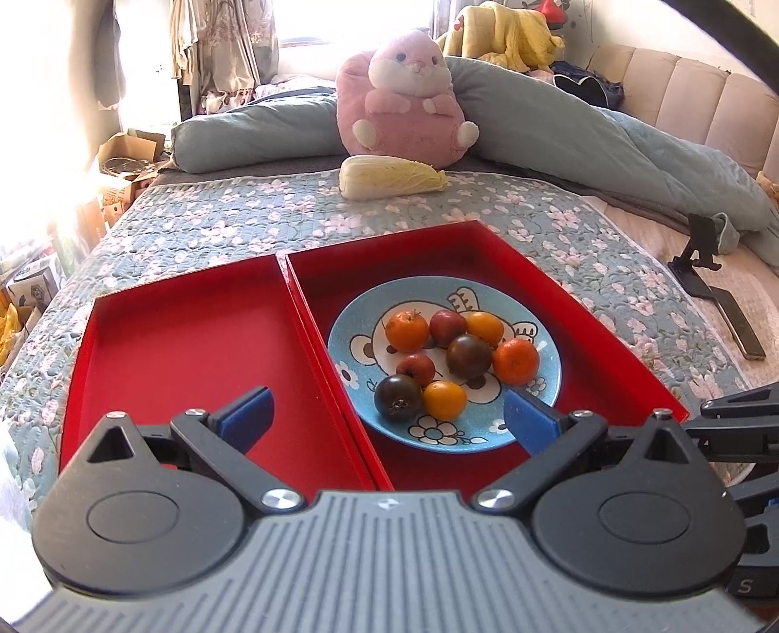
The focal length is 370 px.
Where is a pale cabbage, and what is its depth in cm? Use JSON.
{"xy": [390, 178], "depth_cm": 62.4}
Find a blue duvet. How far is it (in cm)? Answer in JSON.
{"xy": [584, 141], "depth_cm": 73.7}
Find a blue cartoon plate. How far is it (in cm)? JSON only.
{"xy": [351, 341], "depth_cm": 32.9}
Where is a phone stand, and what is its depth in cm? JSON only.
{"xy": [701, 258], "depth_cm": 43.3}
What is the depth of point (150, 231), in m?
0.534
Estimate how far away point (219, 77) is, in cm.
183.1
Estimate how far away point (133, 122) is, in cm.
172.0
